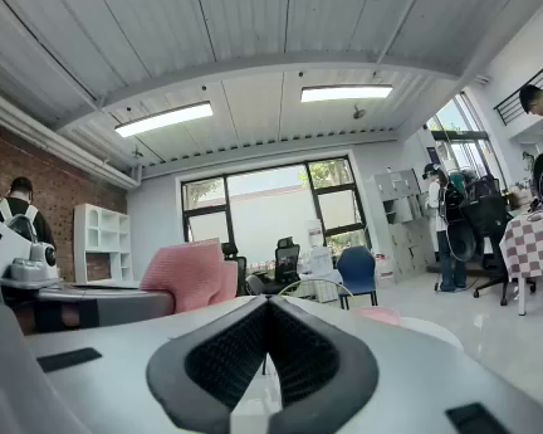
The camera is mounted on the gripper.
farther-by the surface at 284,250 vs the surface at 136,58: 176 cm
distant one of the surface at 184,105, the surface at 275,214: the surface at 275,214
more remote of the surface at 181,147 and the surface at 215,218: the surface at 215,218
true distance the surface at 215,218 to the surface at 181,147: 145 cm
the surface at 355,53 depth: 158 cm
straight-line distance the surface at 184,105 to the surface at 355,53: 215 cm
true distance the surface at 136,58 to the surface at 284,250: 309 cm
